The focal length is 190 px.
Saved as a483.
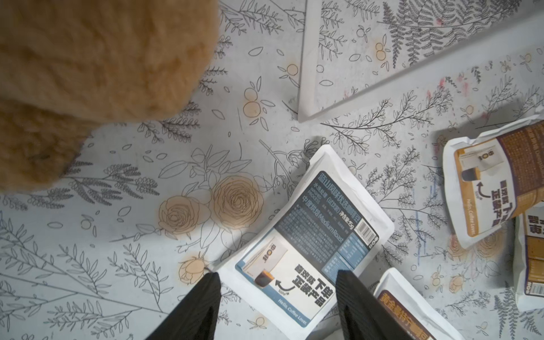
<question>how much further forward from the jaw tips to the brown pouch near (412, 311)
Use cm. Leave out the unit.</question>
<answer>2.5</answer>
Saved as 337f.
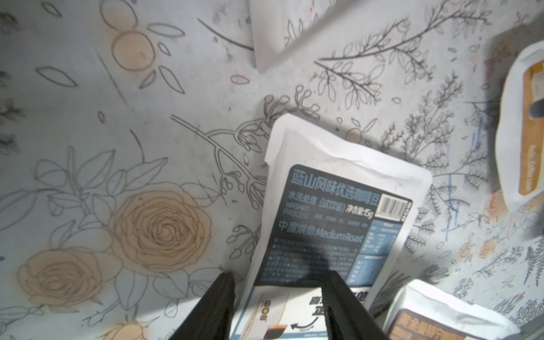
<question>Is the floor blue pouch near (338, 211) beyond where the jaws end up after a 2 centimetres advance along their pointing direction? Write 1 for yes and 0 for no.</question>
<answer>0</answer>
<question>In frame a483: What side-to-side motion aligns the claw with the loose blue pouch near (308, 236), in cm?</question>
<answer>right by 2.6</answer>
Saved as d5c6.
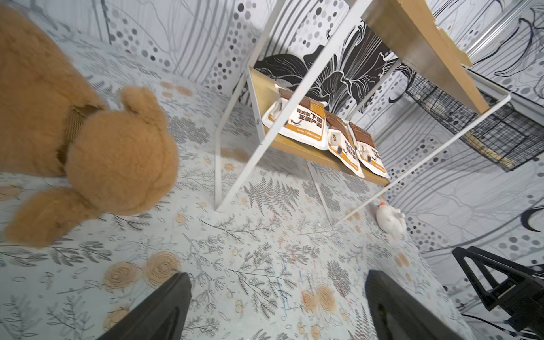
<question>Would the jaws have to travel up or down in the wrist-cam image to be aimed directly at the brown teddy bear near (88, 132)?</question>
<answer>up</answer>
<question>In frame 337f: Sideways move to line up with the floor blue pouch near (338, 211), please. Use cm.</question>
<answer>right by 2.9</answer>
